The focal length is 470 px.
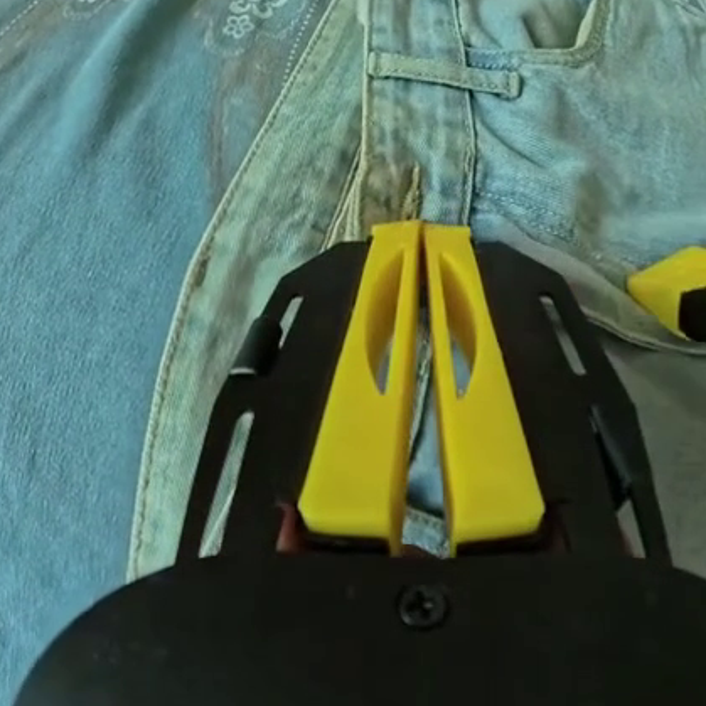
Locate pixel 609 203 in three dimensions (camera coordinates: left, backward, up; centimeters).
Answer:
(-11.5, -18.4, 6.4)

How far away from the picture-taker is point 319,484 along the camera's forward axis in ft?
0.237

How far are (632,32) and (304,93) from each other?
200mm

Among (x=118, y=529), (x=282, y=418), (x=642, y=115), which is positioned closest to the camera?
(x=282, y=418)

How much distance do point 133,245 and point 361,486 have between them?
15.1cm

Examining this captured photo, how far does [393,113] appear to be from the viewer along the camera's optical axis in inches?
7.34

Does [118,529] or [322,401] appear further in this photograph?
[118,529]

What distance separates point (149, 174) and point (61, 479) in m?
0.126

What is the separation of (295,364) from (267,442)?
16 millimetres

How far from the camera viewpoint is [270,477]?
74mm

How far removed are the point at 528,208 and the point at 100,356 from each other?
17.9cm

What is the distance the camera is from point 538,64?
0.189 m

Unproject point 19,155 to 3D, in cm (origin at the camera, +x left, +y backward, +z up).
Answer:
(16.0, -18.0, 8.1)

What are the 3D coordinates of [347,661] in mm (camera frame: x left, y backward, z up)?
(2, -51, -37)

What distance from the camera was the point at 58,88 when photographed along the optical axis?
188mm

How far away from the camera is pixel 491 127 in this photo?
0.612 feet

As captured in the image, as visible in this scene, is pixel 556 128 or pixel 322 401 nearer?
pixel 322 401

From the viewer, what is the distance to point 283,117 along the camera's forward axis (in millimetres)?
191

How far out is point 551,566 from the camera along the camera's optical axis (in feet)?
0.182

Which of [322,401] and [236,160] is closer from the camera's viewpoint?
[322,401]

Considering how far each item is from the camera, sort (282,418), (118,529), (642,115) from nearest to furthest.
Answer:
(282,418) < (118,529) < (642,115)

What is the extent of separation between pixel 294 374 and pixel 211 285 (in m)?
0.100

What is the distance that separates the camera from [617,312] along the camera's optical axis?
0.171 meters
